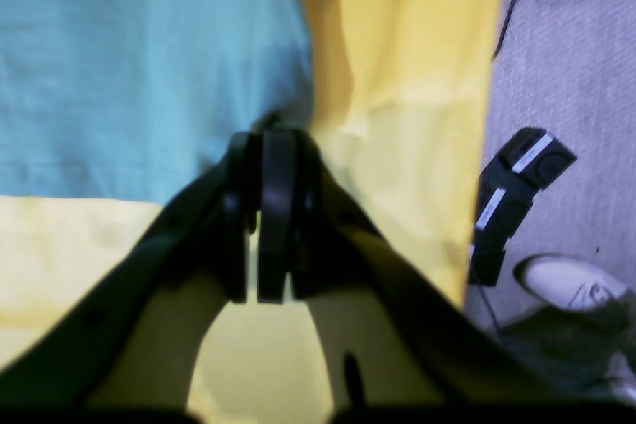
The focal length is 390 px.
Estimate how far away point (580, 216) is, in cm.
88.6
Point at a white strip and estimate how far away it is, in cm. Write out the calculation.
Position in the image: (546, 139)
Endpoints: (513, 171), (550, 135)
Size in pixels = sqrt((550 - 513)^2 + (171 - 135)^2) = 52 px
Real size ≈ 10.6 cm
Distance from the camera = focal length * real size / size in pixels = 390 * 10.6 / 52 = 79.5 cm
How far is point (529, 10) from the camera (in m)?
0.809
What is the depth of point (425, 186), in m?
0.183
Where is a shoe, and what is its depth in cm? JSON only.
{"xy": [559, 277], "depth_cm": 86.9}
